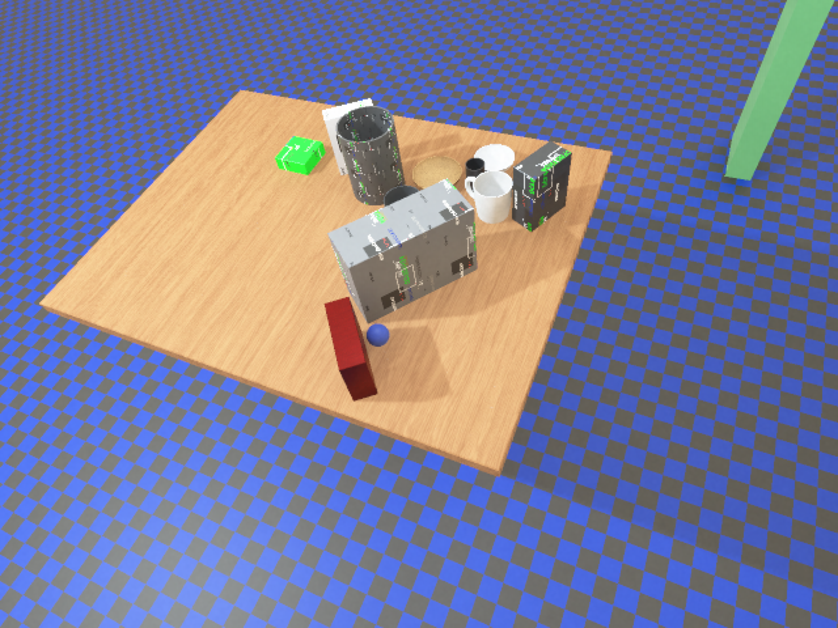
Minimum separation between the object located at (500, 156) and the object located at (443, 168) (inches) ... 1
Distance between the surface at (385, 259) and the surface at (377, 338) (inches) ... 5
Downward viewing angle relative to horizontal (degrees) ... 54
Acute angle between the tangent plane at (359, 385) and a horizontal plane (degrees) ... 90
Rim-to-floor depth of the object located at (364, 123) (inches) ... 6
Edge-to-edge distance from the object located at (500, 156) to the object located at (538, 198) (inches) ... 3
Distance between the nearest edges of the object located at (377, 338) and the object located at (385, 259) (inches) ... 1
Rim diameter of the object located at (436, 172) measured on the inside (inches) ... 4
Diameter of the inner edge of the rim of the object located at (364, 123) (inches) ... 4
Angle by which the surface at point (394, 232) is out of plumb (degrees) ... 90
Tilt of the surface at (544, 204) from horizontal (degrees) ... 90
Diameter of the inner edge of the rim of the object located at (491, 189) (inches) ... 3
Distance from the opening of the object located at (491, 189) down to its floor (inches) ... 3
